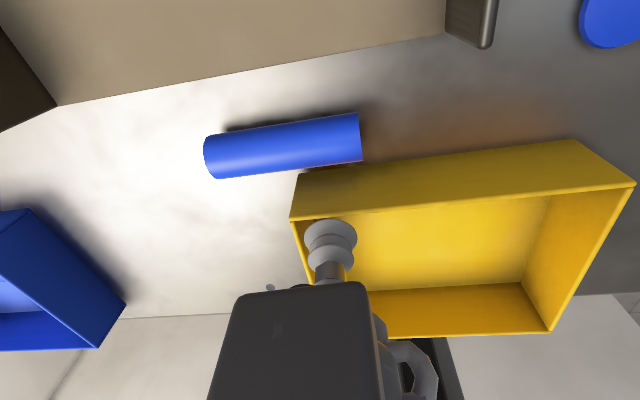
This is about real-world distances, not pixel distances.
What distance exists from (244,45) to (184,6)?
0.03 meters

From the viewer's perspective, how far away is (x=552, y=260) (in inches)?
7.42

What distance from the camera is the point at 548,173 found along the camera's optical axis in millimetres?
142

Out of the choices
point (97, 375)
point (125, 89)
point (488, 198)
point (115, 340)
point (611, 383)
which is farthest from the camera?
point (115, 340)

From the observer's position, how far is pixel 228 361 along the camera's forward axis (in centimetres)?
5.6

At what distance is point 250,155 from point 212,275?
0.498 ft

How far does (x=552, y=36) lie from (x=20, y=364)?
2354 mm

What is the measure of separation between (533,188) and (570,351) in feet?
5.78

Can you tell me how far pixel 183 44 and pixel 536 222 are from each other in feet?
0.79

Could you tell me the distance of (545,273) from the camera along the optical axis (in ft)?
0.65

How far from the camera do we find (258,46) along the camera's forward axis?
5.51 inches

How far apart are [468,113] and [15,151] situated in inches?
11.13

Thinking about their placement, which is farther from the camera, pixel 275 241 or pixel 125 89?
pixel 275 241

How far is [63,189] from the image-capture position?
0.21 m

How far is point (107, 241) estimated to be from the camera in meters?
0.24

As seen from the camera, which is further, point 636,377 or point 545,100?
point 636,377

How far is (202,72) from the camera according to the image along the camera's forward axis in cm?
14.9

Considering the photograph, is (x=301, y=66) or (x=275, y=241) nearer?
(x=301, y=66)

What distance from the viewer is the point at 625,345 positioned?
1.32m

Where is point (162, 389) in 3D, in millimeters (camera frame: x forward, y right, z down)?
(1544, -844, 1016)

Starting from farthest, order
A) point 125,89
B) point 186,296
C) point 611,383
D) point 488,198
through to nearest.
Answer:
point 611,383 > point 186,296 > point 125,89 > point 488,198

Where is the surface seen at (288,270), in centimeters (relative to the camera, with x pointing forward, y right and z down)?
(24.7, -2.7, 6.1)

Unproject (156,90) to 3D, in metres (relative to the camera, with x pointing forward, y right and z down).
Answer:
(0.159, -0.090, -0.060)
